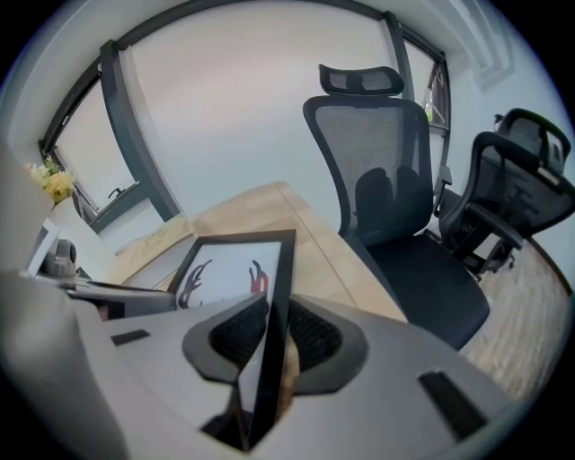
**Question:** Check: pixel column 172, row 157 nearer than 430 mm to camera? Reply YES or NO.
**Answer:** NO

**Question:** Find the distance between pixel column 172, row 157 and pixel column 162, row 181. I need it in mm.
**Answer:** Around 137 mm

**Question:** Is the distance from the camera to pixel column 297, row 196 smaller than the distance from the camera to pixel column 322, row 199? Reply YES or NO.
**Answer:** YES

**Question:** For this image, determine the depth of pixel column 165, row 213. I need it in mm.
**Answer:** Around 590 mm

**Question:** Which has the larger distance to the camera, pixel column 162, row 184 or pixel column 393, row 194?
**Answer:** Pixel column 162, row 184

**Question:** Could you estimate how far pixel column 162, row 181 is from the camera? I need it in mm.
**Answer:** Around 560 mm

